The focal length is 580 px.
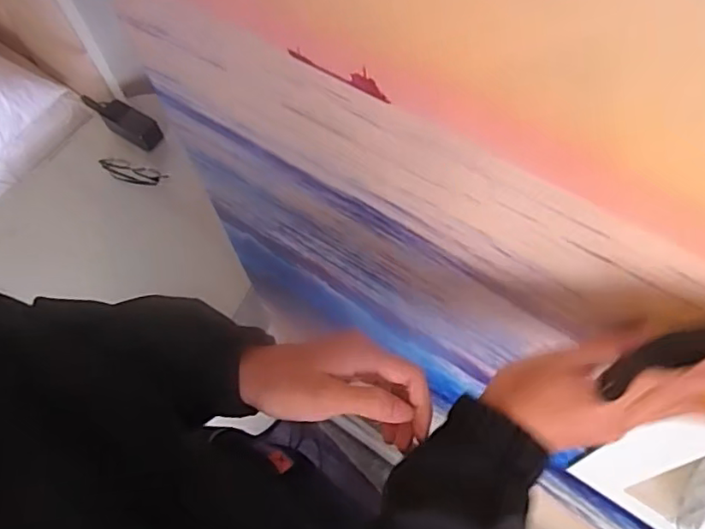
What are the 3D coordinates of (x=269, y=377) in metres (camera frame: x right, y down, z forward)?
(-0.053, 0.072, 0.377)

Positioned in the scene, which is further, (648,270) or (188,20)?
(188,20)

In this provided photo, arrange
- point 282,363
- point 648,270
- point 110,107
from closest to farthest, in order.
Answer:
point 648,270
point 282,363
point 110,107

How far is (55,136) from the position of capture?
1289 mm

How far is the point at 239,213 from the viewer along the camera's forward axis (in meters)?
0.683

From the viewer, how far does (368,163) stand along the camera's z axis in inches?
16.58

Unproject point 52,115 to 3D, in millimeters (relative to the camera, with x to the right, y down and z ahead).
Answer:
(-659, -327, 1291)

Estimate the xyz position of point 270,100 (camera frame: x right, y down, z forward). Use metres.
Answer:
(-0.061, -0.123, 0.438)

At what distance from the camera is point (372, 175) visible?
431 mm

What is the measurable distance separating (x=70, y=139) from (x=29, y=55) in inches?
10.58

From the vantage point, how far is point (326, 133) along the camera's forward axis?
42.6 cm

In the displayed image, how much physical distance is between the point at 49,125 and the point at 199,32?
3.383 ft

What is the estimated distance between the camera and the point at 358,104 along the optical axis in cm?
37.5

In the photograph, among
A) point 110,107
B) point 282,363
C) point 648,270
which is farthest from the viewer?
point 110,107

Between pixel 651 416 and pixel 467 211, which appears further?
pixel 467 211

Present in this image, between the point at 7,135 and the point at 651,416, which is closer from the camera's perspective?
the point at 651,416

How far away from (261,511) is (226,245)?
3.569ft

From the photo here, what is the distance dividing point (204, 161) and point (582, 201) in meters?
0.420

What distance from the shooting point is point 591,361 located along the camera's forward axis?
13.67 inches

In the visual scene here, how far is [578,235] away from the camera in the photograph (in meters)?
0.342

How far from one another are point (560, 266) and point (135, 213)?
1.181 metres

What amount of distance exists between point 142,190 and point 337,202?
3.219 feet

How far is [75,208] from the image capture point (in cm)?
132.8
